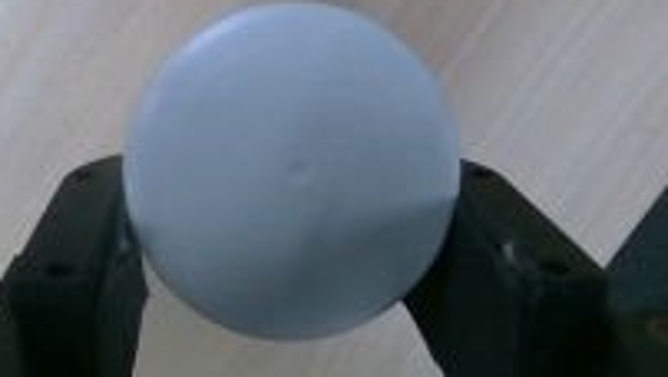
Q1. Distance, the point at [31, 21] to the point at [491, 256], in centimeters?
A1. Straight line: 15.9 centimeters.

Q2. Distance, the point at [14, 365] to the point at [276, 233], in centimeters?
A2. Straight line: 3.4 centimeters.

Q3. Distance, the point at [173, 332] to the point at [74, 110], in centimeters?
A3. Straight line: 7.5 centimeters.

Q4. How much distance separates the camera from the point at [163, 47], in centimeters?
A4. 20.4 centimeters from the camera.

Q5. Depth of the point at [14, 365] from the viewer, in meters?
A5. Around 0.061 meters.

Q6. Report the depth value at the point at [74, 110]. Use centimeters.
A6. It's 20.0 centimeters away.

